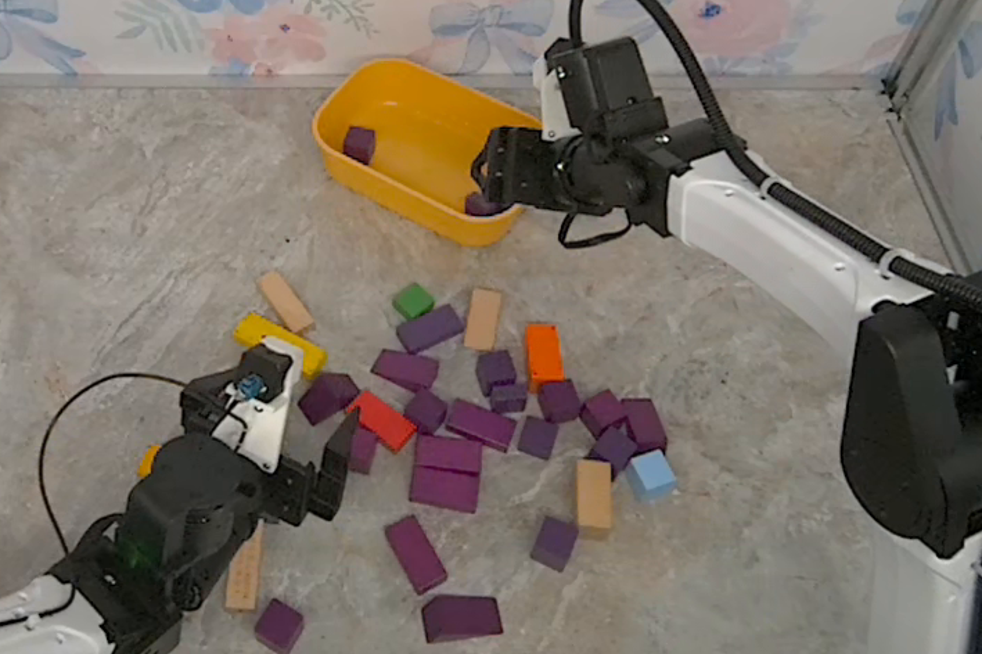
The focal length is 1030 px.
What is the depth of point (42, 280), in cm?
106.3
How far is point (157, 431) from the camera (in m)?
0.952
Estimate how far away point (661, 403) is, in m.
0.976
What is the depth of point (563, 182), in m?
0.835
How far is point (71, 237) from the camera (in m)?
1.093
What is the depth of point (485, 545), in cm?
88.9
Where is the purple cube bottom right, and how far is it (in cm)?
(551, 548), 86.4 cm
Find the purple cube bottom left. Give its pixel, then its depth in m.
(279, 624), 0.825 m
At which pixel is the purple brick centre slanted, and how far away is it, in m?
(470, 421), 0.956 m
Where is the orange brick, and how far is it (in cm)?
(545, 347), 99.5 cm
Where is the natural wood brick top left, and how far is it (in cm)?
(290, 309), 102.5 cm
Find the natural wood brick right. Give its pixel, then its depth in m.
(596, 480), 0.904 m
